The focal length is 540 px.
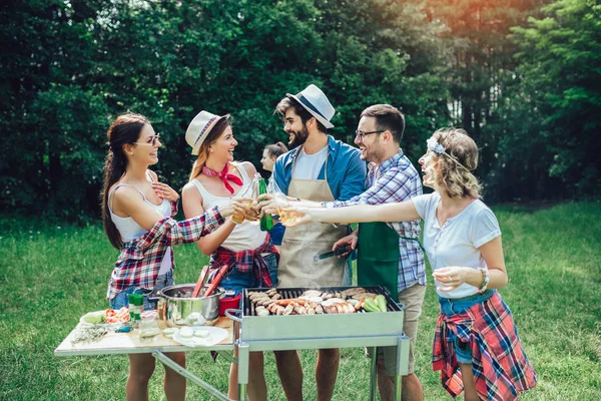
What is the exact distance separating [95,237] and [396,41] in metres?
11.0

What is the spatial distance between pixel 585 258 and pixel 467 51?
48.2 ft

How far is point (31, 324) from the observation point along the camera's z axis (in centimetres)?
562

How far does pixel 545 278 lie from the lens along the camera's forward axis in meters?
7.64

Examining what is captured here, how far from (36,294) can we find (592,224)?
1140cm

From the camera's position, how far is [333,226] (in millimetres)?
3521

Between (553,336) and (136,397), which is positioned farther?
(553,336)

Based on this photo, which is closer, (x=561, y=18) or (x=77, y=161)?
(x=77, y=161)

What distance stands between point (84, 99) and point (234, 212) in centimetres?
1017

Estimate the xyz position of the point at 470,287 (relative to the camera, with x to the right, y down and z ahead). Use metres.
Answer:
(0.89, 0.45, 2.80)

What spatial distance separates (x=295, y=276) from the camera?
3516 mm

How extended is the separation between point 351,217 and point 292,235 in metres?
0.63

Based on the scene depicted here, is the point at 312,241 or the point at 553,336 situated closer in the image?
the point at 312,241

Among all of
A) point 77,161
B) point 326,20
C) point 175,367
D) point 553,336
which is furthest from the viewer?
point 326,20

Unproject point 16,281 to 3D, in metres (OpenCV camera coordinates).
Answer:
(-3.75, 1.06, 7.07)

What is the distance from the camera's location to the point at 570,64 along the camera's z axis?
1582 cm

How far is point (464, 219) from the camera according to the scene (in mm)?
2742

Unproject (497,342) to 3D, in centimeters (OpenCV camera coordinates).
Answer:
(102, 73, 277)

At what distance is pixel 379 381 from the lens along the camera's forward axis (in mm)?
3461

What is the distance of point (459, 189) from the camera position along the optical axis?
108 inches

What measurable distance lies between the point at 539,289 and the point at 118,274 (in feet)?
19.2

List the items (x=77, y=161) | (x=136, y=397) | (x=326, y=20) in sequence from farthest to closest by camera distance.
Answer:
(x=326, y=20) → (x=77, y=161) → (x=136, y=397)

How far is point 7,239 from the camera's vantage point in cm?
974
